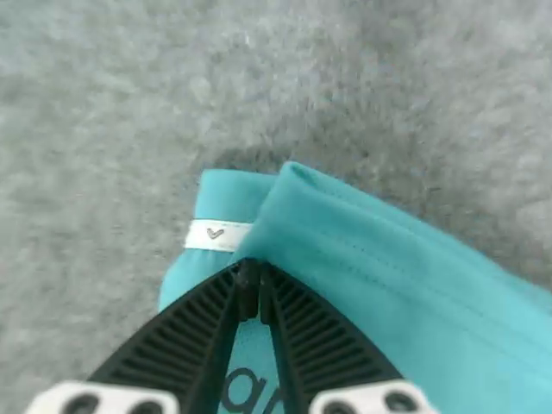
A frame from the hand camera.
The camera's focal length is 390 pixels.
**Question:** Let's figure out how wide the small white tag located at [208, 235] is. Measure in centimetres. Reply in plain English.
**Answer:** The width of the small white tag located at [208, 235] is 1.0 cm.

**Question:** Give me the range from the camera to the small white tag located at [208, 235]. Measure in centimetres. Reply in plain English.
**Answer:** The depth of the small white tag located at [208, 235] is 13.8 cm.

